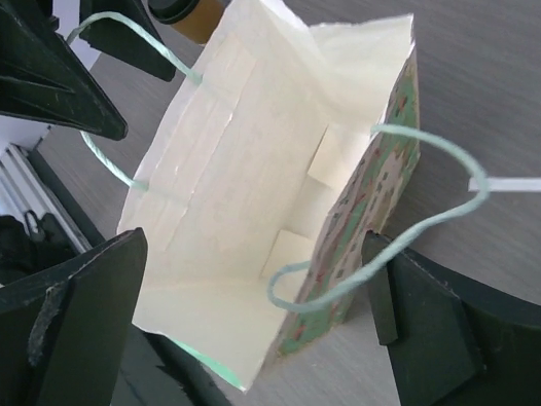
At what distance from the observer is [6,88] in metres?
0.220

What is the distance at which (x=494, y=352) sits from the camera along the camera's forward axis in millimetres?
72

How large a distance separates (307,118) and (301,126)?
0.010 metres

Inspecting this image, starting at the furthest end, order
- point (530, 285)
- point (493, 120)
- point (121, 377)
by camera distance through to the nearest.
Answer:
point (121, 377), point (493, 120), point (530, 285)

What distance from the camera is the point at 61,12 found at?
674 millimetres

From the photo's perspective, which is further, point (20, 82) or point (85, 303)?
point (20, 82)

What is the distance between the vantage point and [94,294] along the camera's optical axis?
10.6 cm

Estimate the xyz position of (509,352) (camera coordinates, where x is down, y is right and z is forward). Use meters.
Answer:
(0.025, 0.040, 0.067)

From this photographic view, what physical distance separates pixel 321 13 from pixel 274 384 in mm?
473

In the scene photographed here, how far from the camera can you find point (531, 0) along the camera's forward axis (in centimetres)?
42.8

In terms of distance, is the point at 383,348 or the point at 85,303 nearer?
the point at 85,303

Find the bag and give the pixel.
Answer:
(240,183)

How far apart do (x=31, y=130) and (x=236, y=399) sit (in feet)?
2.171

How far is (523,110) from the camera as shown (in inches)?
16.17

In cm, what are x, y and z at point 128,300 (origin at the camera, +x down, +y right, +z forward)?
(3.2, -4.7, 13.3)

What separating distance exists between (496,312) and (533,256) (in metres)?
0.370

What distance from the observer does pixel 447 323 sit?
8.9 cm

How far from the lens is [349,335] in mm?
440
